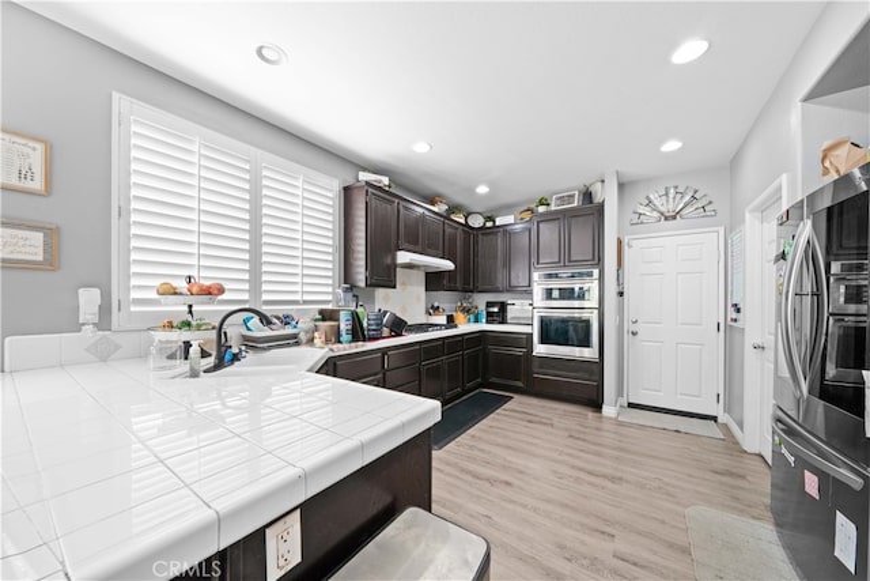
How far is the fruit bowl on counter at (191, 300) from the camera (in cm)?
185.3
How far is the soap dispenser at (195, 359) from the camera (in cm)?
142.5
